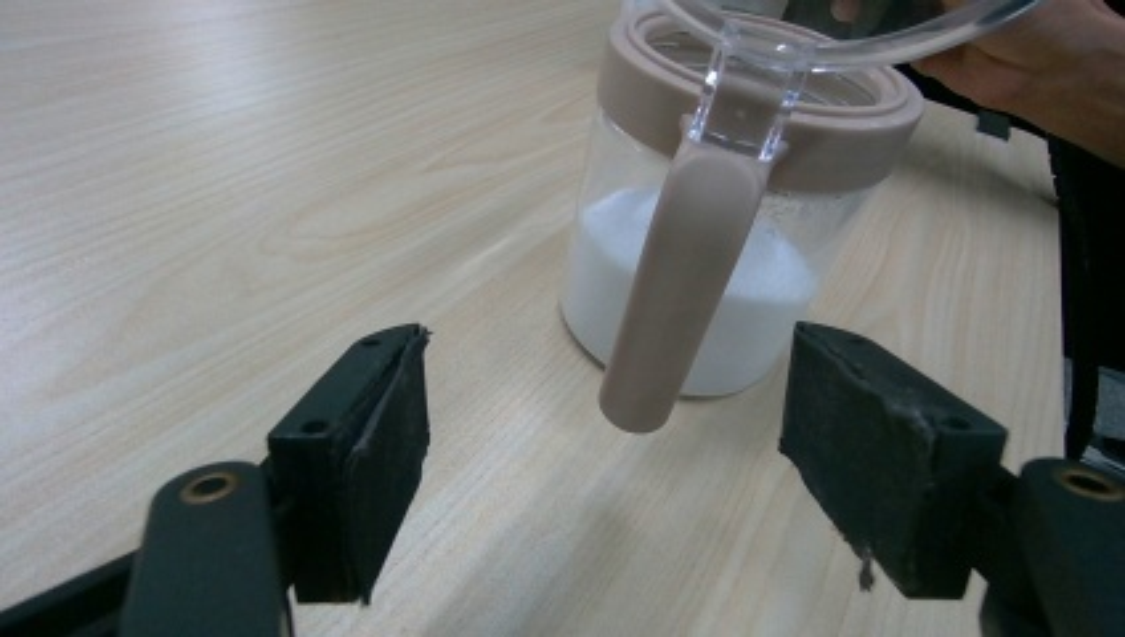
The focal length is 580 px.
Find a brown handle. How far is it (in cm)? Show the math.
Location: (717, 179)
Opposite edges: (637, 274), (717, 303)
Apparent span = sqrt((717 - 637)**2 + (303 - 274)**2) = 85 px
Physical span ~ 1.6 cm
Distance from the camera = focal length * physical span / apparent span = 580 * 1.6 / 85 = 10.9 cm
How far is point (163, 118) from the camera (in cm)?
25.8
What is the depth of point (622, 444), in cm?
16.5
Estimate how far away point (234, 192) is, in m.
0.225
